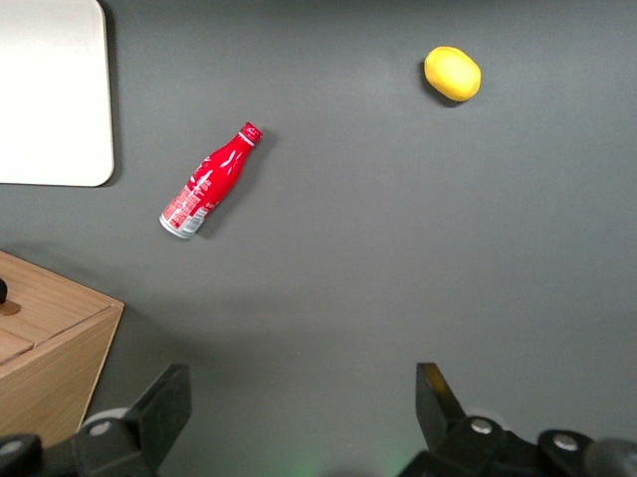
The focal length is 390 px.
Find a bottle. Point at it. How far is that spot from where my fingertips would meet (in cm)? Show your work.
Where the fingertips would meet: at (298, 370), depth ≈ 15.5 cm
Bottle: at (213, 179), depth ≈ 52.1 cm
Forward = object depth − fingertip depth = 52.1 − 15.5 = 36.6 cm
Right of the fingertips ≈ -13.9 cm
Down from the fingertips ≈ -13.5 cm
Straight-line distance = √(forward² + right² + down²) = √(36.6² + (-13.9)² + (-13.5)²) = 41.4 cm
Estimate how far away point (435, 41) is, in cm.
53.4
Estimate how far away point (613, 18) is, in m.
0.521
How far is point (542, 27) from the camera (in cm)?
52.6
